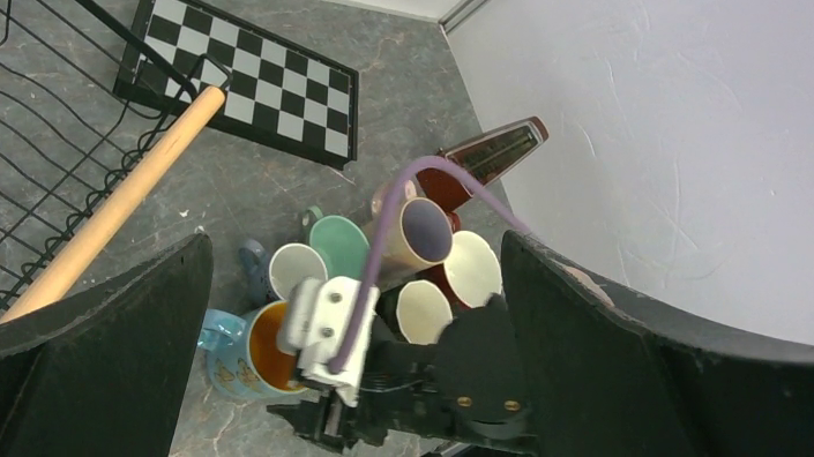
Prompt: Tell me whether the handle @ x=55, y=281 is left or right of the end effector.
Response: left

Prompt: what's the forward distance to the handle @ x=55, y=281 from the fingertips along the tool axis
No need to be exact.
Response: 6 cm

